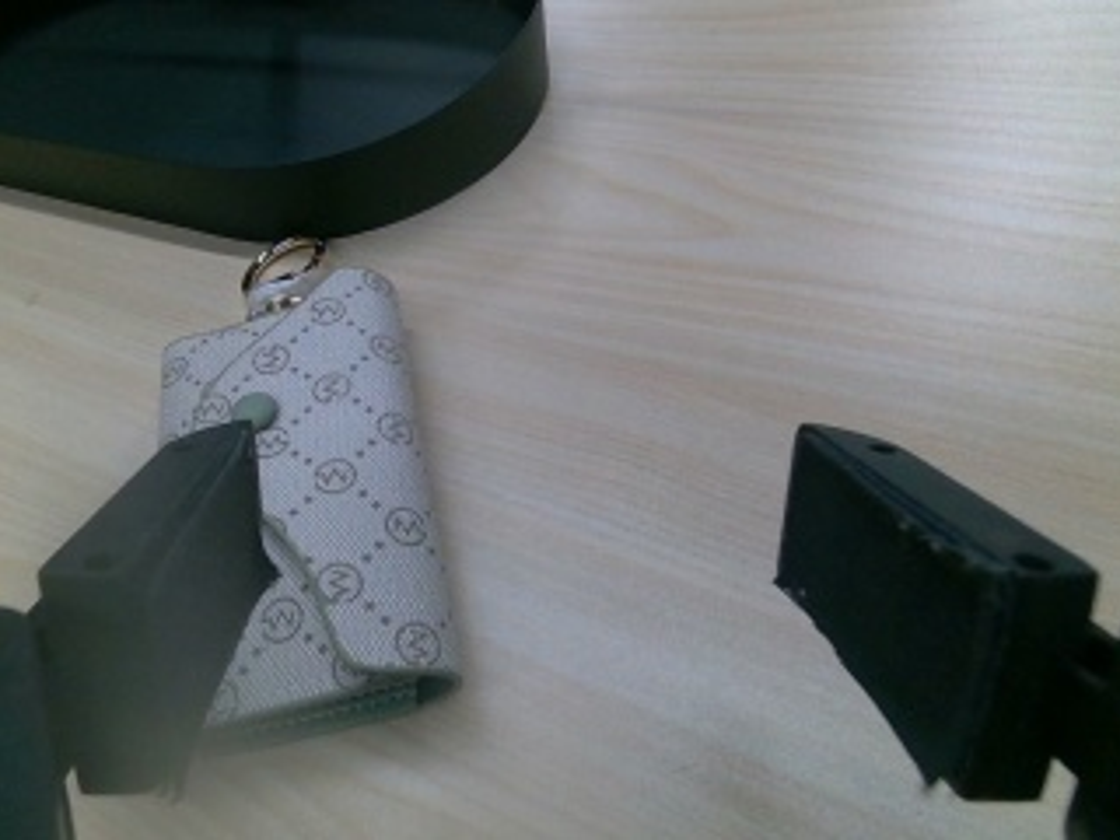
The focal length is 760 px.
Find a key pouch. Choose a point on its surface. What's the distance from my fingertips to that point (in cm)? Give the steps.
Where the fingertips would meet: pixel (514, 463), depth ~ 11.2 cm
Key pouch: pixel (348, 652), depth ~ 13.3 cm
Ahead = object depth - fingertip depth = 13.3 - 11.2 = 2.1 cm
Right of the fingertips ~ -2.7 cm
Down from the fingertips ~ 3.4 cm
Total distance = sqrt(ahead**2 + right**2 + down**2) = sqrt(2.1**2 + (-2.7)**2 + 3.4**2) = 4.8 cm
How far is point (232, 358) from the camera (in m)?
0.19
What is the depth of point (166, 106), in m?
0.31
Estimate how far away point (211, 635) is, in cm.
8.1
